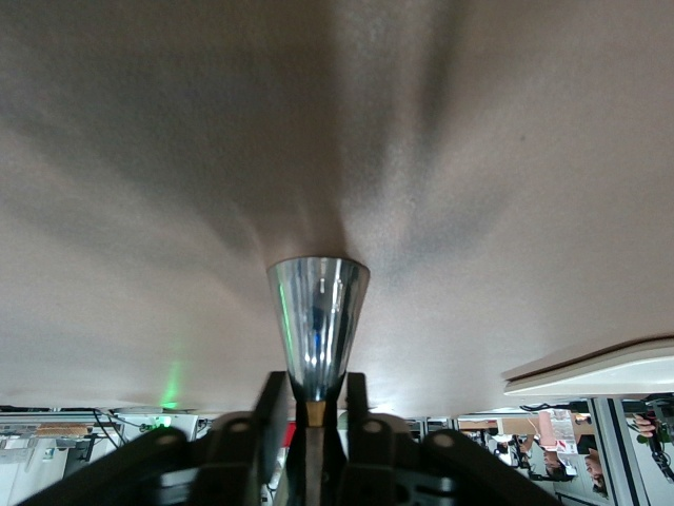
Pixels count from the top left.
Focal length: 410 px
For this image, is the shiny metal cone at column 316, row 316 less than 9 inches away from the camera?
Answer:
Yes.
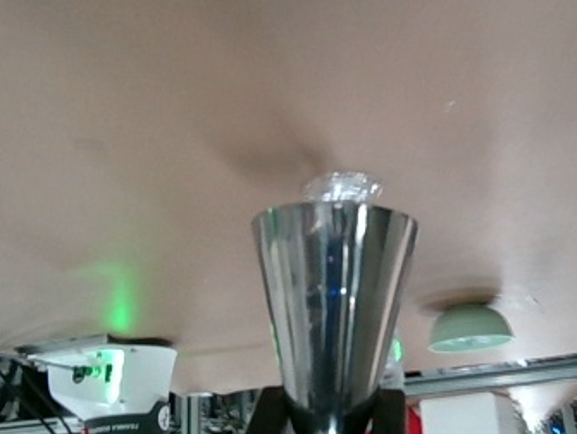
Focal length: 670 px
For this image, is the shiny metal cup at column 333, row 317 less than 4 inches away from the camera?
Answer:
No.
